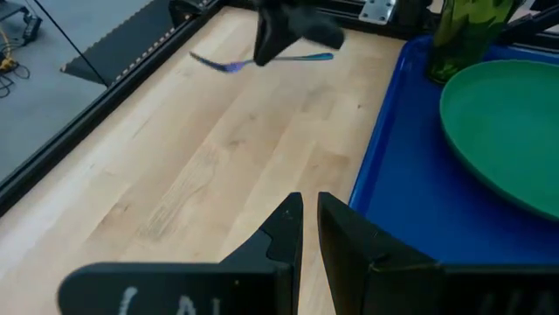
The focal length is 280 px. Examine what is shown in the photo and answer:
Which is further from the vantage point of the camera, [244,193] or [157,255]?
[244,193]

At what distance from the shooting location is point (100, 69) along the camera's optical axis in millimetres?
1883

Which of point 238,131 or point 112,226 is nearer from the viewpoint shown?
point 112,226

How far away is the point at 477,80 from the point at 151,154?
1.475ft

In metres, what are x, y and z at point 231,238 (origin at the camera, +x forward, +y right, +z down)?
(0.299, -0.054, 0.082)

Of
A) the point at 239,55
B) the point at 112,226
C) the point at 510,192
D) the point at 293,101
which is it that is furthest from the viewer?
the point at 239,55

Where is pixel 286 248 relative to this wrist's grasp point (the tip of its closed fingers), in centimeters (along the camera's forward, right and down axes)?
(-4.5, -0.9, 0.1)

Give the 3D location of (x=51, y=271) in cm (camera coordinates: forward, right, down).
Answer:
(28.5, -23.4, 11.3)

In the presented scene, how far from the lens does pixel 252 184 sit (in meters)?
0.337

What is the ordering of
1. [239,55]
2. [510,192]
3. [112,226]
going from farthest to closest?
[239,55]
[112,226]
[510,192]

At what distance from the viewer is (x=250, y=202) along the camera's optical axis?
32.3 centimetres

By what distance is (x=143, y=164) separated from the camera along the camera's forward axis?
0.360 meters

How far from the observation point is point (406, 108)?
0.396 m

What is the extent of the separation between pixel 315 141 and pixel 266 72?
16.1 cm

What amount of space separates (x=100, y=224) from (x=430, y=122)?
0.425m

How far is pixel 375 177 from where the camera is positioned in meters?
0.332

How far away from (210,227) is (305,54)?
328 millimetres

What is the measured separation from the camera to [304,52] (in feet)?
1.583

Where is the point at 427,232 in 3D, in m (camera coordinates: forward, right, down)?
(0.292, 0.151, 0.075)

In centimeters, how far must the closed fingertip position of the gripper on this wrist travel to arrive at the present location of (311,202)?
21.3

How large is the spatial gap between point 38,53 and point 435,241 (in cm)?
272.1

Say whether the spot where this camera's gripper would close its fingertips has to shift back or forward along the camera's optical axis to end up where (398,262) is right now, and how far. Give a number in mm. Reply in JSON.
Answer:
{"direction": "back", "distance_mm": 52}

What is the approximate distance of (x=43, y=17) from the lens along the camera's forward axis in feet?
7.617

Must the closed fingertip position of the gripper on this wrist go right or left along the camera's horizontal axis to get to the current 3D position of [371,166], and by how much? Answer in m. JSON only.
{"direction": "right", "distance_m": 0.093}

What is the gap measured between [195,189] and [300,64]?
26.8cm

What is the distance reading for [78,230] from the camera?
31.0 centimetres

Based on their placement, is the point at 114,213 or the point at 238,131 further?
the point at 238,131
